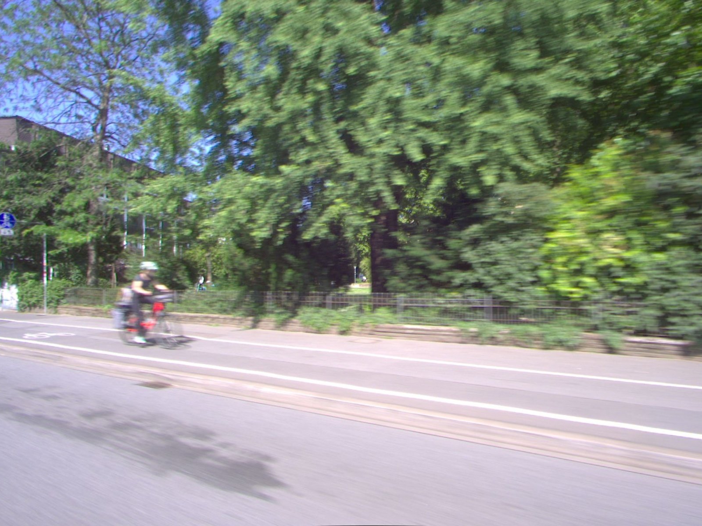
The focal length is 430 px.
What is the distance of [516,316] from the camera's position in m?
9.05

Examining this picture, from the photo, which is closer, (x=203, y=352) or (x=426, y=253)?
(x=203, y=352)

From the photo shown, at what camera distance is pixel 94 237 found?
723 inches

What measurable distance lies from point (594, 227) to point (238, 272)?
30.8 ft

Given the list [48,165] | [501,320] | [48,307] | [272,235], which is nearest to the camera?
[501,320]

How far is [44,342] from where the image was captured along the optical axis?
32.1 ft

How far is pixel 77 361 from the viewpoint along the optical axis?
8.06m

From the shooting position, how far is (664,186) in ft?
25.5

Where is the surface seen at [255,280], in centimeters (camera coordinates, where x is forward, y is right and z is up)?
(1274, -278, -51)

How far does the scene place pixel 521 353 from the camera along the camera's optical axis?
7.91 meters

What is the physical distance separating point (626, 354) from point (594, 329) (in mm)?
661

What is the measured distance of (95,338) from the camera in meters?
10.4

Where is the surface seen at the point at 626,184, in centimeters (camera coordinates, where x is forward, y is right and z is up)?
(779, 510, 140)

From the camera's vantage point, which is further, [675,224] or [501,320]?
[501,320]

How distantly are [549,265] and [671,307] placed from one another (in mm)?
2142

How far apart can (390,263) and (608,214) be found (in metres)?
5.53

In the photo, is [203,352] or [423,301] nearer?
[203,352]

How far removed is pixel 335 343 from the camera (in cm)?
925

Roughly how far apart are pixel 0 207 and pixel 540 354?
22296mm

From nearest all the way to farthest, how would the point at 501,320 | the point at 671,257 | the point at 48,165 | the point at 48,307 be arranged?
the point at 671,257, the point at 501,320, the point at 48,307, the point at 48,165

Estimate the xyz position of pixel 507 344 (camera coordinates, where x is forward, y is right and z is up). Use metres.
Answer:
(8.47, 3.13, -1.57)

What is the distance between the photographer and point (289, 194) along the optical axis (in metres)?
9.42

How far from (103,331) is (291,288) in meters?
5.06
